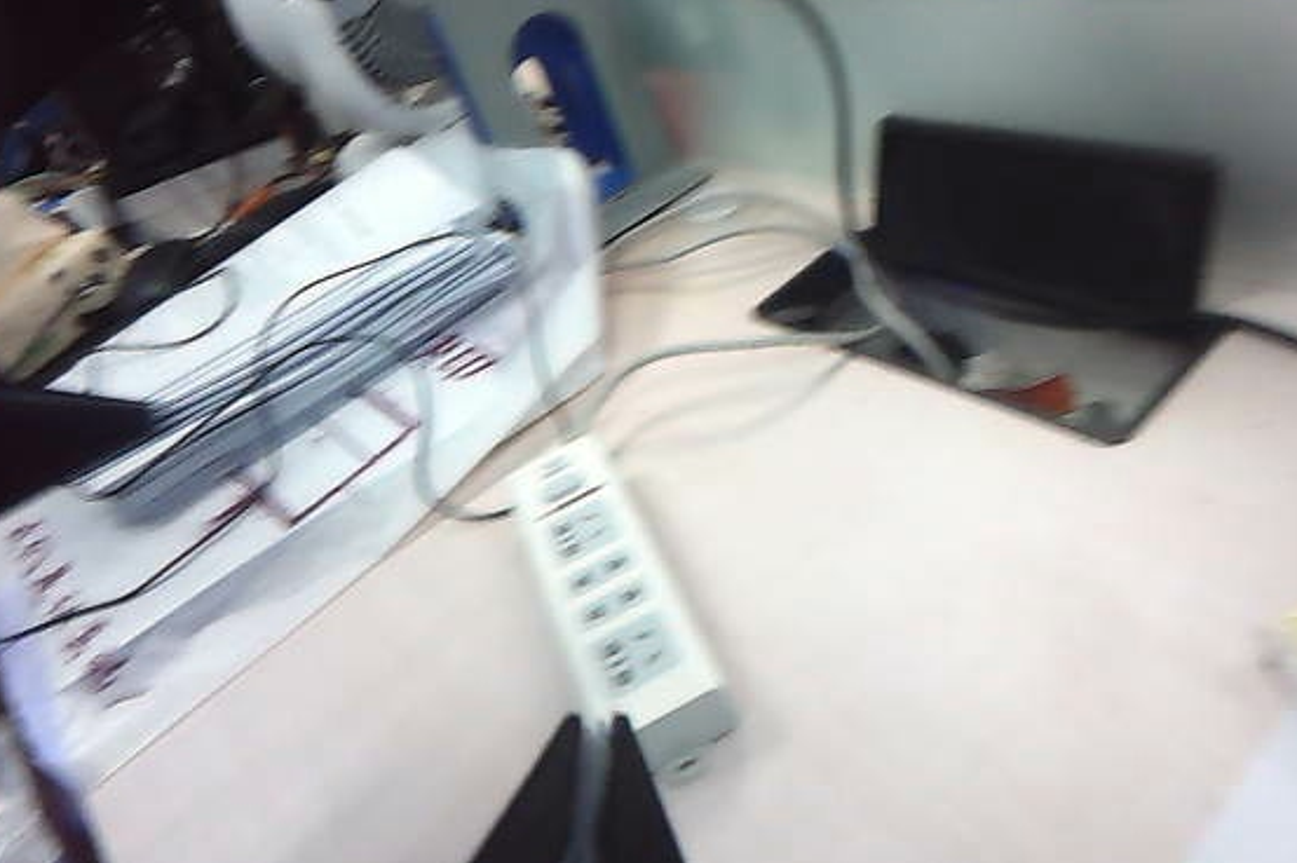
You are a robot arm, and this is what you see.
Measured across, the power strip at x=641, y=662 comes to 6 centimetres.
